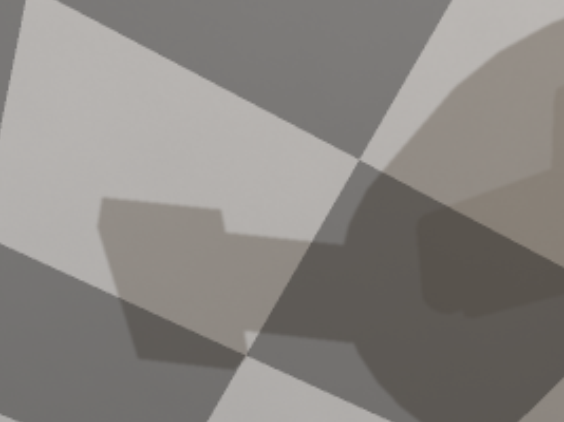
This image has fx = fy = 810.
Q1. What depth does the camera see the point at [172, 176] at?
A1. Roughly 0.139 metres from the viewpoint.

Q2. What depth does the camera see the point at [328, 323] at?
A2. Roughly 0.149 metres from the viewpoint.

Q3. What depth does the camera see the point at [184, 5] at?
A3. Roughly 0.120 metres from the viewpoint.

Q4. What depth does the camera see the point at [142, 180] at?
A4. Roughly 0.141 metres from the viewpoint.

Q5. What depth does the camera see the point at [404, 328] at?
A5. Roughly 0.145 metres from the viewpoint.

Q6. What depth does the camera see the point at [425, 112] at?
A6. Roughly 0.119 metres from the viewpoint.

